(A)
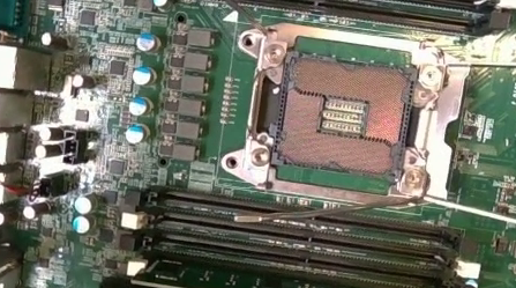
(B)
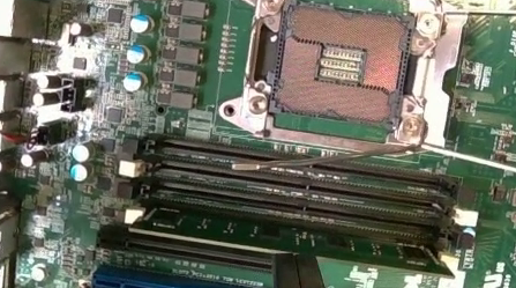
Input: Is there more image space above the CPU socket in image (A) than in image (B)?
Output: yes
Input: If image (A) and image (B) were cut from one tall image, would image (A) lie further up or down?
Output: up
